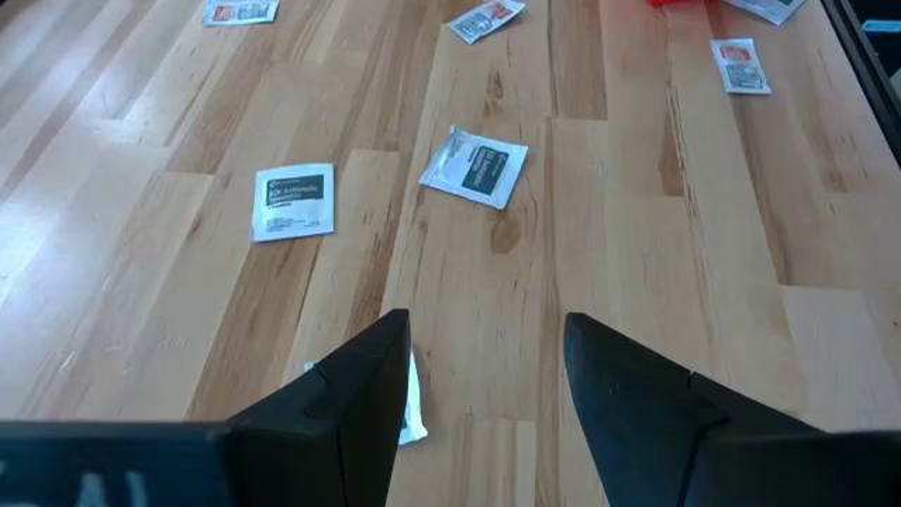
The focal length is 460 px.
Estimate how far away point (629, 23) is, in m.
0.378
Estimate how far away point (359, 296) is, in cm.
26.0
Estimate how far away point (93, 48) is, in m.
0.383
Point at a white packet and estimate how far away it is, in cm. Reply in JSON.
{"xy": [473, 168], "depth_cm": 30.4}
